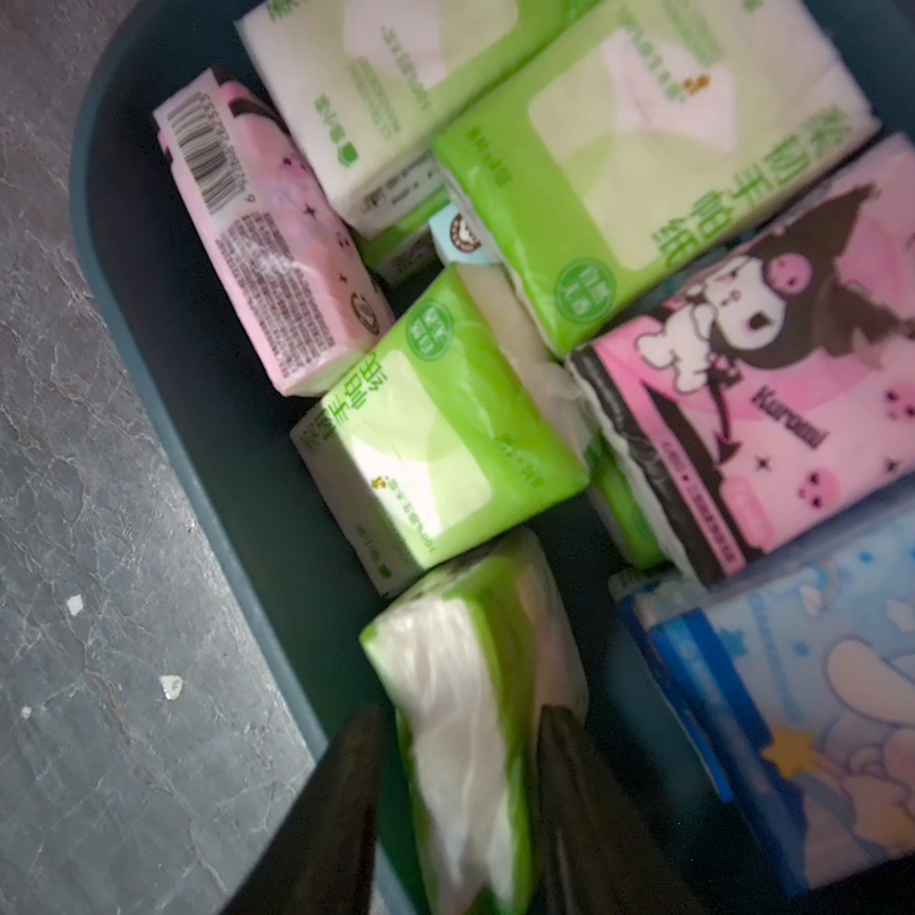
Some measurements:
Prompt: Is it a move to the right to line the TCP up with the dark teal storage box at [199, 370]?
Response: no

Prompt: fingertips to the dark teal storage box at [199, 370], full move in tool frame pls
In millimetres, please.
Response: 64mm to the left, then 47mm up, then 58mm forward

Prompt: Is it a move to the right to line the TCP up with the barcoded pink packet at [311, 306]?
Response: no

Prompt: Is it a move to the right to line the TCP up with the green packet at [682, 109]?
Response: yes

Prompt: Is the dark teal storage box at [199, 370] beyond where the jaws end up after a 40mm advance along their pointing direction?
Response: yes

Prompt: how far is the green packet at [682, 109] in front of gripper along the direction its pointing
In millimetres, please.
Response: roughly 57mm

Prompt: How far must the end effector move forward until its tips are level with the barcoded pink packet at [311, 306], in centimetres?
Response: roughly 6cm

